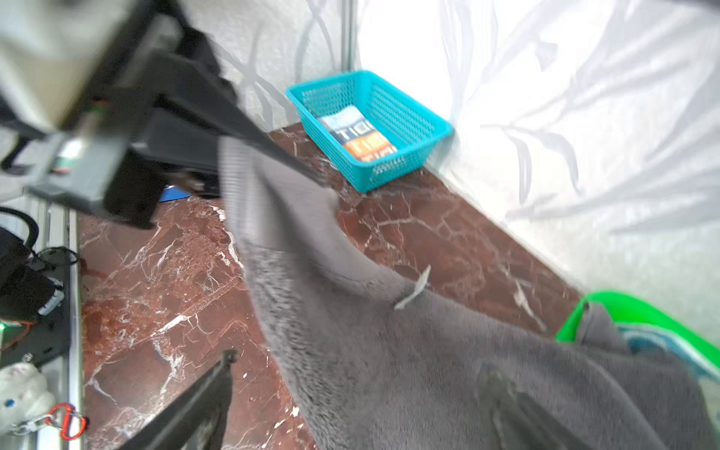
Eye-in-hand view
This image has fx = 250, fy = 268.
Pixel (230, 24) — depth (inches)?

approx. 22.5 inches

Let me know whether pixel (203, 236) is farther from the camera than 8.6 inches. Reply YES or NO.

YES

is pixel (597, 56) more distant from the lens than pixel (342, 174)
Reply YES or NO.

NO

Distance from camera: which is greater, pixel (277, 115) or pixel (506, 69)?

pixel (277, 115)

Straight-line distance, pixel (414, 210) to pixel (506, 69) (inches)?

approx. 11.2 inches

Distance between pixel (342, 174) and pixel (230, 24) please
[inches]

approx. 15.8 inches

